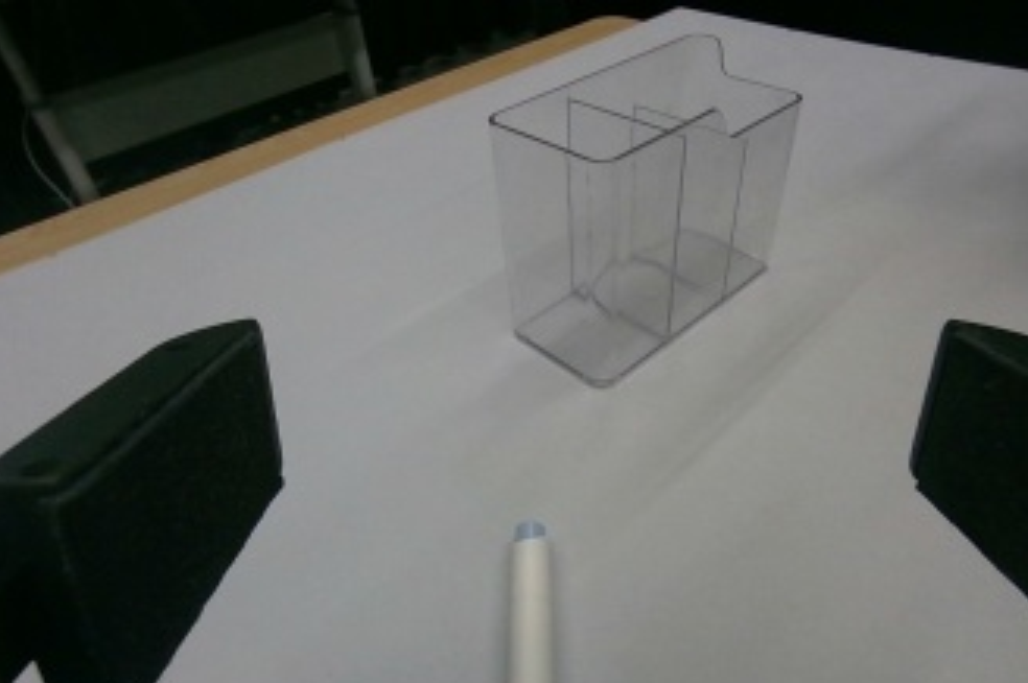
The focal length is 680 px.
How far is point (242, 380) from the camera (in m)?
0.083
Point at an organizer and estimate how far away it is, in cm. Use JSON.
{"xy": [644, 151], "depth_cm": 22.7}
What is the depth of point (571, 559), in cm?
22.6
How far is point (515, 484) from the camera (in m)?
0.251
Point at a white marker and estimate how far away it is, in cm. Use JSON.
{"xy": [528, 587], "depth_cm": 20.6}
